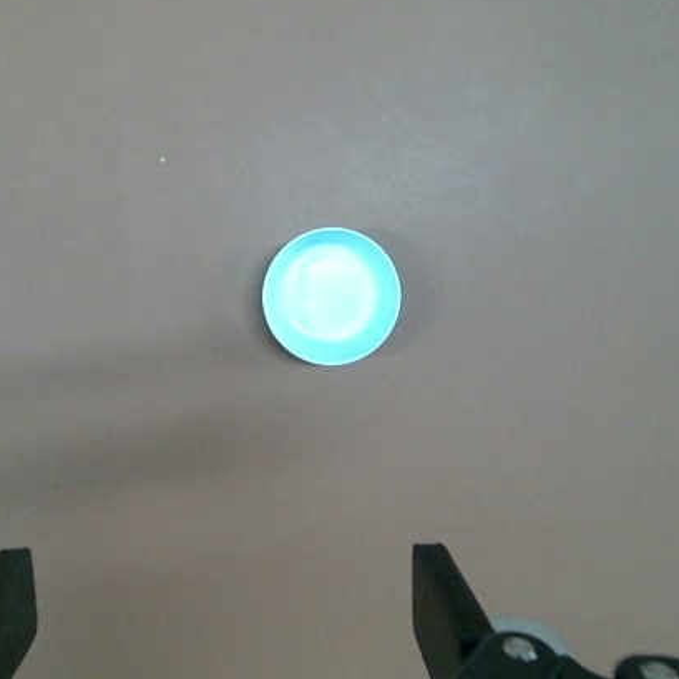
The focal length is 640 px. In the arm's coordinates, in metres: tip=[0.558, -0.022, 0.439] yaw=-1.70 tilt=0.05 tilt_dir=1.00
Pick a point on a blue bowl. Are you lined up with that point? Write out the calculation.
Blue bowl: at (331, 286)
Spot straight below the gripper: (270, 341)
Error right in the image ~ 0.056 m
Error up in the image ~ 0.053 m
Image right, in the arm's axes = (cos(yaw), sin(yaw)) = (cos(-1.70), sin(-1.70)) = (-0.129, -0.992)
Image up, in the arm's axes = (-sin(yaw), cos(yaw)) = (0.992, -0.129)
Move = error right * image right + error up * image up = 0.056 * (-0.129, -0.992) + 0.053 * (0.992, -0.129) = (0.045, -0.062) m
Target = tip + move = (0.558, -0.022) + (0.045, -0.062) = (0.603, -0.084) m
Distance to move = sqrt(0.045**2 + (-0.062)**2) = 0.077 m
Lined up (within 0.02 m)? 0.077 >= 0.02, so no
